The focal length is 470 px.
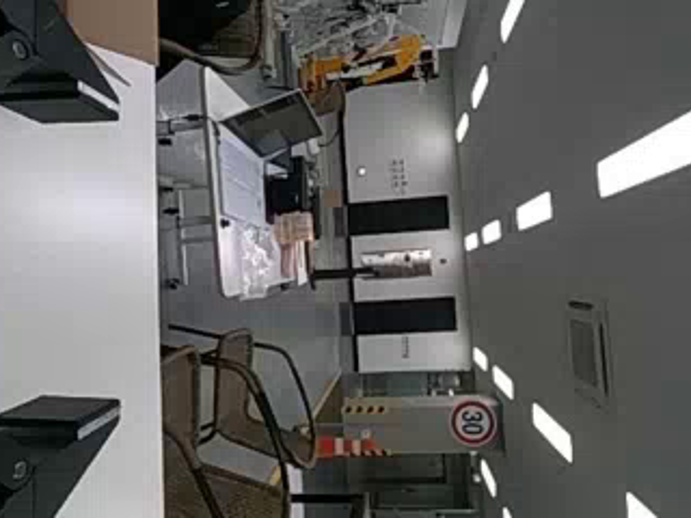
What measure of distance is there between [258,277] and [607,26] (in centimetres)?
333.5

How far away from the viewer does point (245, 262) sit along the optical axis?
51.80 inches

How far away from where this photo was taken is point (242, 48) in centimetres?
158.0

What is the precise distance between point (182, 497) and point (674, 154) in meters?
2.929

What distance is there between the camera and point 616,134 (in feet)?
10.826

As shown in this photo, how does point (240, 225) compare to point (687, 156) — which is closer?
point (240, 225)

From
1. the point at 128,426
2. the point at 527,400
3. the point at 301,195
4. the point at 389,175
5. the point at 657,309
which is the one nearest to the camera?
the point at 128,426

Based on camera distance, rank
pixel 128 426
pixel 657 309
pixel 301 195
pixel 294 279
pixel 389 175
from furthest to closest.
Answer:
pixel 389 175 > pixel 657 309 > pixel 294 279 > pixel 301 195 > pixel 128 426

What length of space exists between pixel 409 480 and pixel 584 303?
596.3 centimetres

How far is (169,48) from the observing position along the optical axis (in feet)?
4.025

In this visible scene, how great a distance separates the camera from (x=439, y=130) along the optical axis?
7.774 metres

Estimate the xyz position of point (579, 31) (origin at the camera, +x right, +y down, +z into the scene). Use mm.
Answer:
(1874, -1829, 3783)

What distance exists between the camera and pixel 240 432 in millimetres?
1896

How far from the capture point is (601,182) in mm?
3516

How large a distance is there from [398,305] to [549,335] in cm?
353.7

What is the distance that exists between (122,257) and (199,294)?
2227mm

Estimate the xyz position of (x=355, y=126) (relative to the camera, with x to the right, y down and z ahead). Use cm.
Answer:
(15.2, -220.3, 776.9)

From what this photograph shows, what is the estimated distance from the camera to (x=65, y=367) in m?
0.461

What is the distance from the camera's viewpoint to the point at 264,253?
4.888 ft

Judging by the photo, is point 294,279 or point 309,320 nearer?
point 294,279

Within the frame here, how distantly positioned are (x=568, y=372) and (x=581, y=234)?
1.345 meters

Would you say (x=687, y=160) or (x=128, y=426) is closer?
(x=128, y=426)

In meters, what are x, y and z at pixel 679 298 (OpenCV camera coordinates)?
(1.876, 0.225, 2.683)
